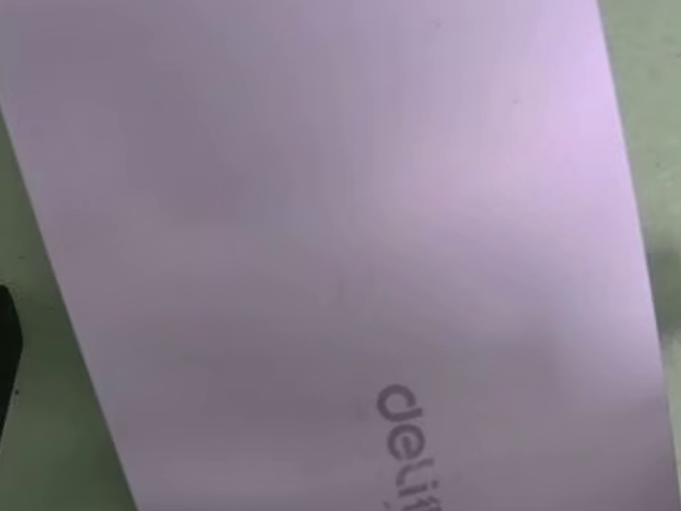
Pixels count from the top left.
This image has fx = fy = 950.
Tell me how far it is between the spot at pixel (293, 74) and the white oblong case near (347, 329). 2.7 cm
How far is the spot at pixel (293, 74) from where the picture was taken? 9.8 cm
What's the distance from my viewpoint to the white oblong case near (347, 329)? 10.2 cm
The spot at pixel (291, 90) is how far from the camera? 9.8 cm
